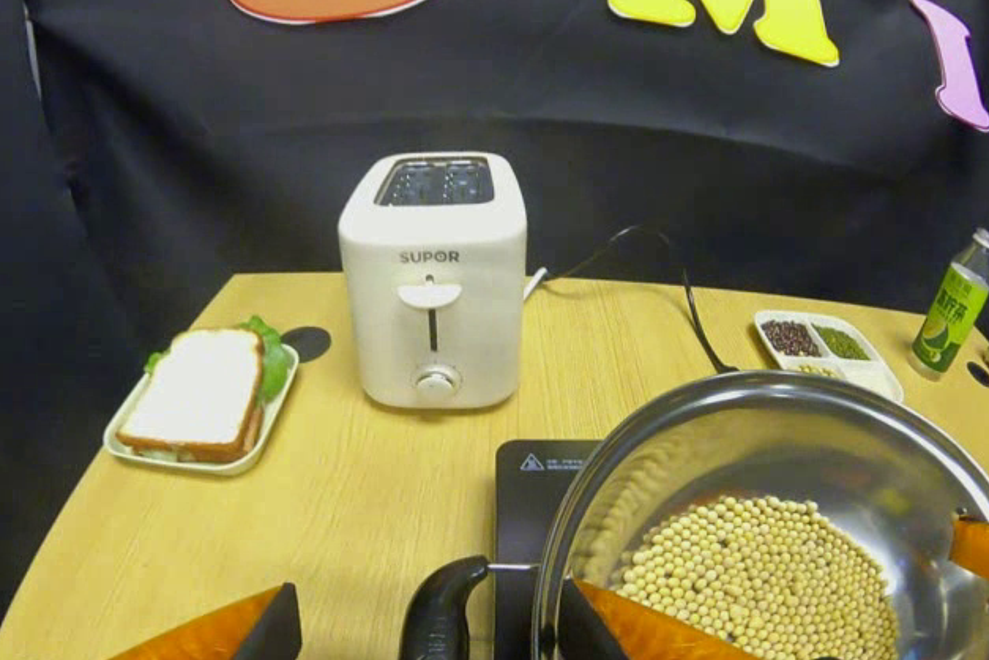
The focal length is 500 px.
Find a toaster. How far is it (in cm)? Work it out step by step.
Location: (431, 228)
Endpoints: (346, 280), (524, 280)
Size in pixels = 524 - 346 = 178 px
Actual size: about 10.9 cm
Depth = focal length * actual size / size in pixels = 500 * 10.9 / 178 = 30.6 cm
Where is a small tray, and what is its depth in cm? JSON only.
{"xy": [270, 412], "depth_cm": 35.2}
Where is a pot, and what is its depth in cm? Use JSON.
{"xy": [753, 433], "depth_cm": 21.1}
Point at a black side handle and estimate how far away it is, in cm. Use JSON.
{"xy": [437, 622], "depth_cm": 14.6}
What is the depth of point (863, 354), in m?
0.388
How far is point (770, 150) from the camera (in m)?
0.464
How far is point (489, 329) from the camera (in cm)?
31.5
